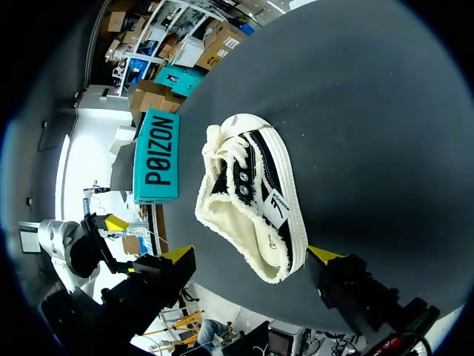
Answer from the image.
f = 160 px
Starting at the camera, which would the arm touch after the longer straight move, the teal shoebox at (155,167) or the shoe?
the teal shoebox
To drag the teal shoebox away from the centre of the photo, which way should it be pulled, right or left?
left
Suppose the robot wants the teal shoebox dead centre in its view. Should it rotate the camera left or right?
left
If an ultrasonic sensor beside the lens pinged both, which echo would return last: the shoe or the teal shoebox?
the teal shoebox
